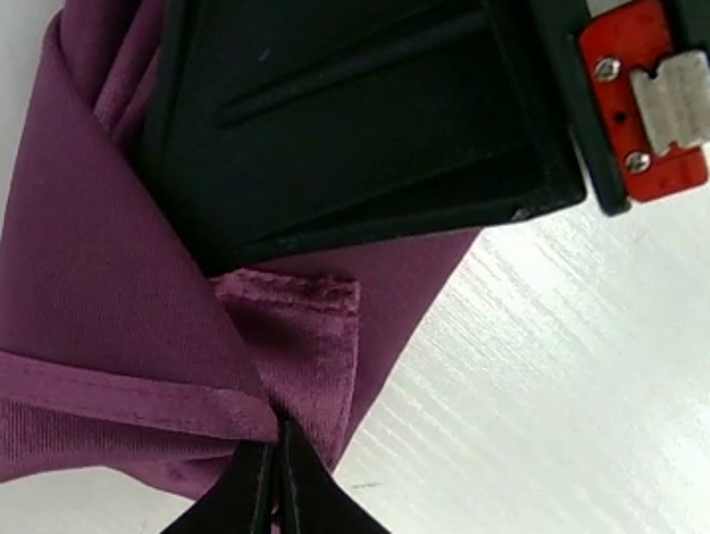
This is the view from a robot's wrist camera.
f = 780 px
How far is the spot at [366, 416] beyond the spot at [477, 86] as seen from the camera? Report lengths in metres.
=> 0.076
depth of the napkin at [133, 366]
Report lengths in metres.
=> 0.125
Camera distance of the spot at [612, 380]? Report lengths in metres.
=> 0.177
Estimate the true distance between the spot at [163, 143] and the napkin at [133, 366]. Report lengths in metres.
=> 0.037
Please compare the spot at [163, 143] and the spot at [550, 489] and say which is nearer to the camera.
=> spot at [163, 143]
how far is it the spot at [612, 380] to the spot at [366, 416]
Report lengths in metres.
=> 0.056
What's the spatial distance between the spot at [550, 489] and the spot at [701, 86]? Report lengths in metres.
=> 0.128
